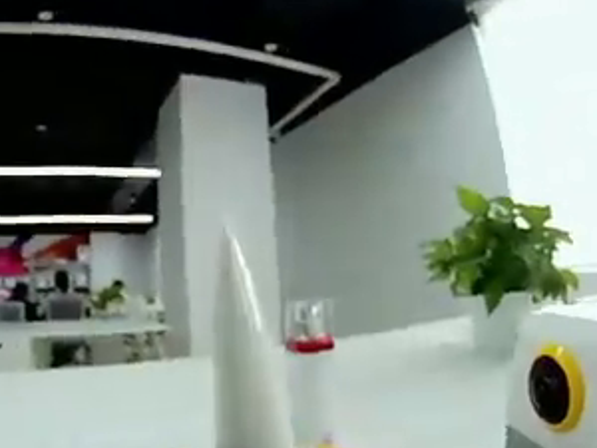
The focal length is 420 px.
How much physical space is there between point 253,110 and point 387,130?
1036mm

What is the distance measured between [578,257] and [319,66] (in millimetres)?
2351

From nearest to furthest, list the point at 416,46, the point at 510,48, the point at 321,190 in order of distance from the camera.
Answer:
the point at 510,48 → the point at 416,46 → the point at 321,190

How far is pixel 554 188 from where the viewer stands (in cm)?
202.7

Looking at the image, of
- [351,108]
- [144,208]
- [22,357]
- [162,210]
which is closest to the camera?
[22,357]

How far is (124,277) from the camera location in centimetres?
498.8

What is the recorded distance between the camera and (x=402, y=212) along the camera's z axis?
2989 mm

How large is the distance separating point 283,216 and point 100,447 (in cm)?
402.1

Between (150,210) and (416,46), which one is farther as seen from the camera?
(150,210)

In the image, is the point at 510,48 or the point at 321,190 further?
the point at 321,190

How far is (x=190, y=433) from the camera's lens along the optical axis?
0.467 m

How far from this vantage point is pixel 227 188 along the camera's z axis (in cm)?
298.7

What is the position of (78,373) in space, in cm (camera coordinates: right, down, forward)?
(-51.7, 35.1, 85.7)

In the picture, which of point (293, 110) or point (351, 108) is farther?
point (293, 110)

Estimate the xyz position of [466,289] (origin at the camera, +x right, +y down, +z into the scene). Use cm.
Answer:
(36.8, 13.5, 86.0)

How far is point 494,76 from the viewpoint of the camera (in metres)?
2.335

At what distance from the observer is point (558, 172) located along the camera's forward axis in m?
2.005

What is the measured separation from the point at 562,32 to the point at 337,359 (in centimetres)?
225.6

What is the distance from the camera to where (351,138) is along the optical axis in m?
3.506

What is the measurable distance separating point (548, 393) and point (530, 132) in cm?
247.3

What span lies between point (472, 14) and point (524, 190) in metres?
1.198

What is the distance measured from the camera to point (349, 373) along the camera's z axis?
2.621 ft

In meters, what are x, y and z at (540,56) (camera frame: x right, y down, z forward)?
(1.446, -1.000, 2.058)
